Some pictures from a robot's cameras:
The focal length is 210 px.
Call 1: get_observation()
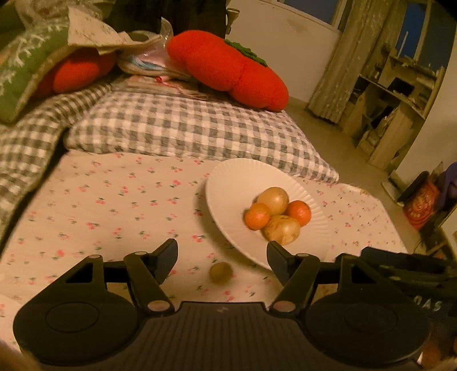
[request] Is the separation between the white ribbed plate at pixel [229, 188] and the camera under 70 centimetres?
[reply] yes
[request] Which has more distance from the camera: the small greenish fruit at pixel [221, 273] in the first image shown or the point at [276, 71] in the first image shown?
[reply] the point at [276, 71] in the first image shown
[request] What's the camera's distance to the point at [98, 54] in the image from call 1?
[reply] 39.8 centimetres
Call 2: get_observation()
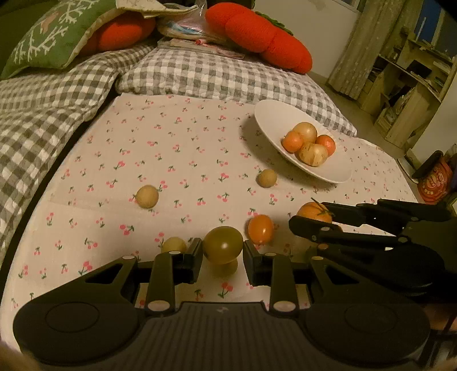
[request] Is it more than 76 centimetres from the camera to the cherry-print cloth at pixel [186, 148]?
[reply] no
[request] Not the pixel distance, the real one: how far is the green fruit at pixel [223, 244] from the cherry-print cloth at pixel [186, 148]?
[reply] 22.1 centimetres
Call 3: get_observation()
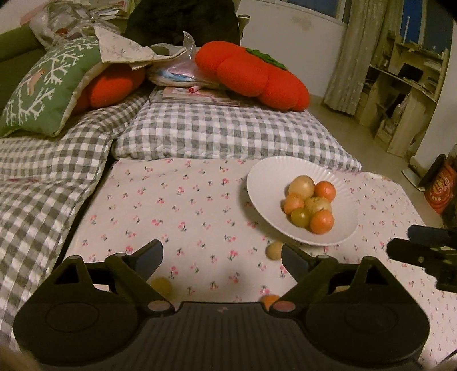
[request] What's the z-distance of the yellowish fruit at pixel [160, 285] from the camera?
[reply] 23.5 centimetres
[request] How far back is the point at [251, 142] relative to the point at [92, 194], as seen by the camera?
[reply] 10.2 centimetres
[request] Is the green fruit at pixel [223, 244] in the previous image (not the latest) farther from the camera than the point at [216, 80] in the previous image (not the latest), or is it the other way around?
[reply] the point at [216, 80] in the previous image (not the latest)
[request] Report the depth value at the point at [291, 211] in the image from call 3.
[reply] 33.1 centimetres
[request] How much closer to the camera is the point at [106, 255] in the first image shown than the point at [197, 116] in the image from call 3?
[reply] 22.1 centimetres
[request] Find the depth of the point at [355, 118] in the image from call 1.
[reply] 191.3 centimetres
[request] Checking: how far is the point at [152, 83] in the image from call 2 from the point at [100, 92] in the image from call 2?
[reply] 11.6 centimetres
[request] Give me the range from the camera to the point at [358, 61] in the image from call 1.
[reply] 155.1 centimetres
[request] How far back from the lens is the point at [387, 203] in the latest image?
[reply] 42.6 centimetres
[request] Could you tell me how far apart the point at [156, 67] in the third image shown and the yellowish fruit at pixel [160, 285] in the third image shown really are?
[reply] 61.4 centimetres
